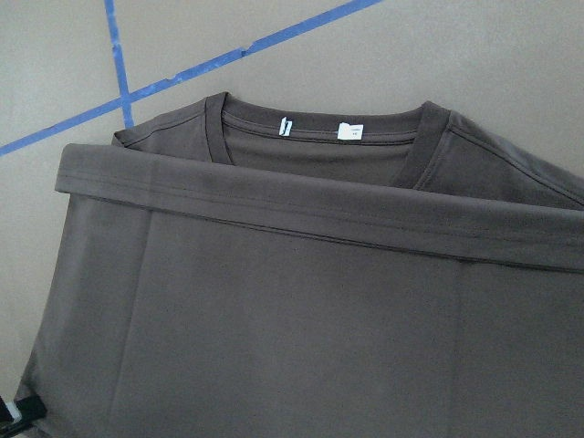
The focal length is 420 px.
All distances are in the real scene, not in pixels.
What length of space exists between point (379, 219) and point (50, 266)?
0.315 meters

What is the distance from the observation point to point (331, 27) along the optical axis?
1.122 feet

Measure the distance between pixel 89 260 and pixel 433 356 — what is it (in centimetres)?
30.7

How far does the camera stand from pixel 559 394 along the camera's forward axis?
0.269 metres

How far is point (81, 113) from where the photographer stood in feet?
1.350

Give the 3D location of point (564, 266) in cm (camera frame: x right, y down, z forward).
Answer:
(17.7, 3.2, 27.5)

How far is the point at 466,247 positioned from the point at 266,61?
0.218 meters

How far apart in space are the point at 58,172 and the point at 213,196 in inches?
6.79

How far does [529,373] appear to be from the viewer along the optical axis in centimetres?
27.5

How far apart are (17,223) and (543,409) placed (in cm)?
48.0

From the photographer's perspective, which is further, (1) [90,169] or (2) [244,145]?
(1) [90,169]

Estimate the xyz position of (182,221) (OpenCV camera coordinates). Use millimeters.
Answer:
(-96, 3, 365)

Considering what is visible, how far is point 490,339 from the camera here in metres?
0.284

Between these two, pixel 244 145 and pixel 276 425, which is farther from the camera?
pixel 244 145

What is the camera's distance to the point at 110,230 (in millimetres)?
387

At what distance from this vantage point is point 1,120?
44.5 centimetres

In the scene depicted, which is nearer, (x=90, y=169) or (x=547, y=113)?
(x=547, y=113)

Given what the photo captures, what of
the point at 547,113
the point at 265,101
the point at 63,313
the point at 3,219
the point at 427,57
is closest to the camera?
the point at 547,113

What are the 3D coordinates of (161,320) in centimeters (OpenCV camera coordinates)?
(-11.3, 8.8, 36.0)

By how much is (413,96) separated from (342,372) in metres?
0.212

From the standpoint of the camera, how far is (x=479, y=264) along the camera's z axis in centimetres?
29.1

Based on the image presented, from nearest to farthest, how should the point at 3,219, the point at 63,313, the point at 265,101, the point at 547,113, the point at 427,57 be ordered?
the point at 547,113, the point at 427,57, the point at 265,101, the point at 63,313, the point at 3,219

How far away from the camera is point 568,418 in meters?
0.266
